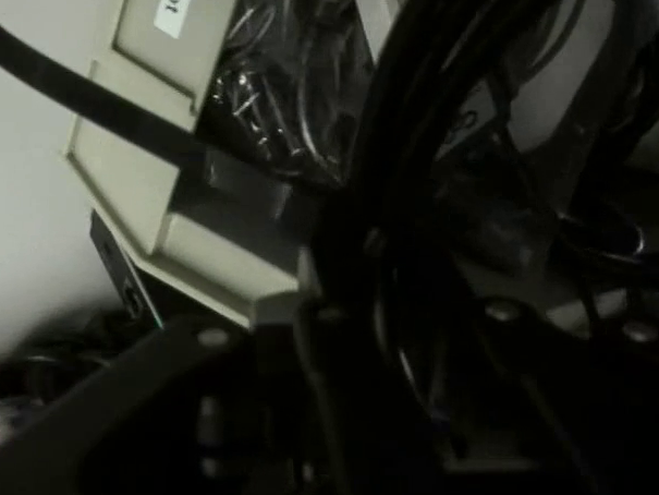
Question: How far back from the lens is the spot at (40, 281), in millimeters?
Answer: 341 mm

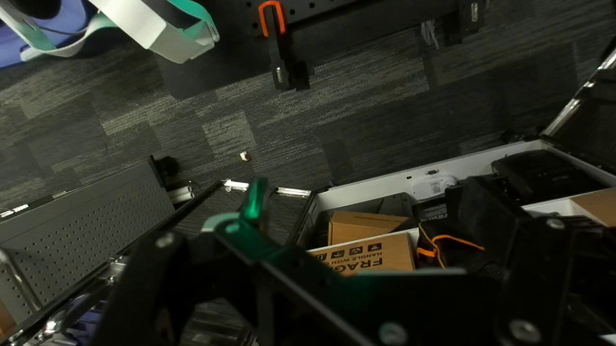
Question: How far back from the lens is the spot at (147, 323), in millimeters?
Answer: 74 mm

